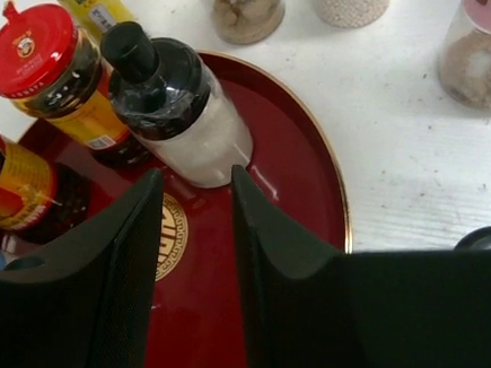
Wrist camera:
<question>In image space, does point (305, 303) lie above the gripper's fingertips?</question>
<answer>Nope.</answer>
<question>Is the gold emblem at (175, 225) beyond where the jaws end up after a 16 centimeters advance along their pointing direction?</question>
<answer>Nope.</answer>
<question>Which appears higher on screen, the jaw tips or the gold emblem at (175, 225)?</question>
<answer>The jaw tips.</answer>
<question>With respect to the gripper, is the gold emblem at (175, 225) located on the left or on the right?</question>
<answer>left</answer>
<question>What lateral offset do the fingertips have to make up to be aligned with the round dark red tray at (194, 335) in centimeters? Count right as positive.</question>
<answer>-0.6</answer>
